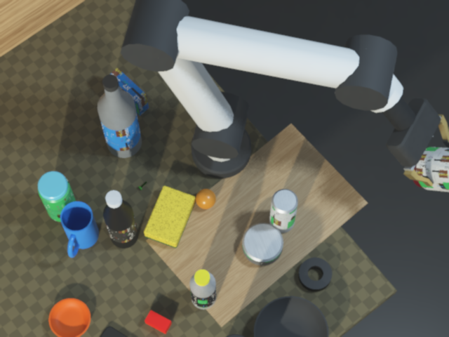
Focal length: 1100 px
From the viewpoint of this photo, the mug at pixel 76,222 is 7.7 feet away.
From the viewpoint of this photo, point 9,208 is 7.7 feet away.
From the viewpoint of this photo, the jar at pixel 434,168 is 7.1 feet away.
From the viewpoint of this photo, point 389,316 is 10.5 feet away.
From the viewpoint of this photo, the bottle at pixel 203,289 is 7.1 feet away.
